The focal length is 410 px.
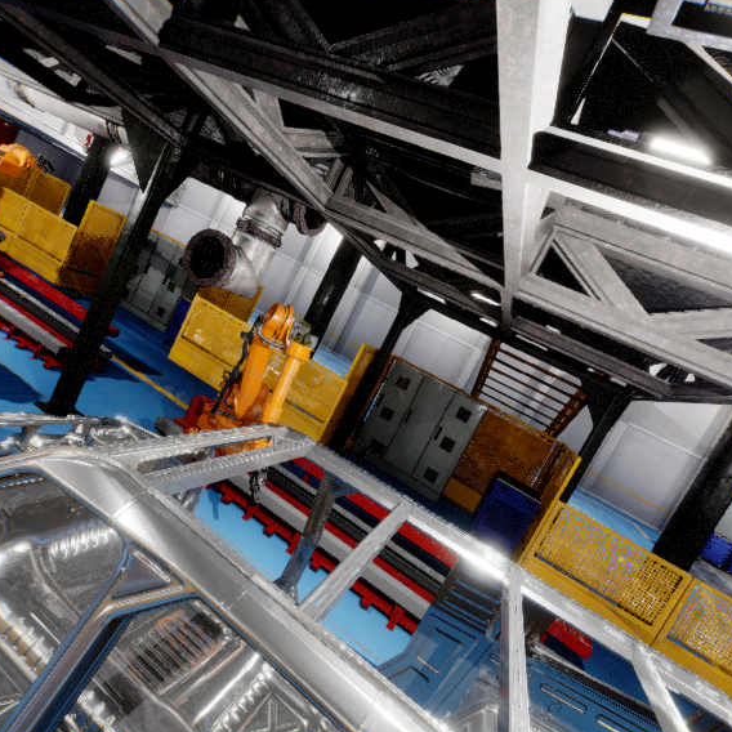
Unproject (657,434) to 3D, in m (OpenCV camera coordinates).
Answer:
(14.25, 3.38, 19.66)

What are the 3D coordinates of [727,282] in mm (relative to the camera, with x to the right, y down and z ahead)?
(2656, -607, 2969)

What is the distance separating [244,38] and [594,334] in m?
6.60

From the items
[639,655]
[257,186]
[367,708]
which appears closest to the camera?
[367,708]

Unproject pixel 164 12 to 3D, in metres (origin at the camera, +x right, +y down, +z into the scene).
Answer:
(-1.02, -1.79, 2.15)

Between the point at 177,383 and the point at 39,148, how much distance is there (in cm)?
3658

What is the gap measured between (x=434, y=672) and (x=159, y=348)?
29.3ft

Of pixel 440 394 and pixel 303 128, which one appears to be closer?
pixel 303 128

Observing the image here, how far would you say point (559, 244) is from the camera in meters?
3.35

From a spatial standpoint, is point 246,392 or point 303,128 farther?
point 246,392

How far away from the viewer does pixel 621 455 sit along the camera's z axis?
2010cm

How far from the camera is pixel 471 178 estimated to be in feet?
11.9

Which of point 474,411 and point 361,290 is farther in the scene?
point 361,290

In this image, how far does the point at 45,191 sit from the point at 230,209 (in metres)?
17.0

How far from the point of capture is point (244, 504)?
15.9 feet

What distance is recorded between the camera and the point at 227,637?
272cm

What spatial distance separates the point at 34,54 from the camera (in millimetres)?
29759

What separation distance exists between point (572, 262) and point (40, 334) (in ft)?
22.7

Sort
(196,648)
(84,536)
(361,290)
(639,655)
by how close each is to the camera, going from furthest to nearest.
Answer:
(361,290)
(84,536)
(196,648)
(639,655)

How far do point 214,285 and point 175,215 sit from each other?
3057 cm

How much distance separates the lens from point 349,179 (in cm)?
410

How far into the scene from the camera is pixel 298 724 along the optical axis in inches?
94.9

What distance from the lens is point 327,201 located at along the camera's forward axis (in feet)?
13.4
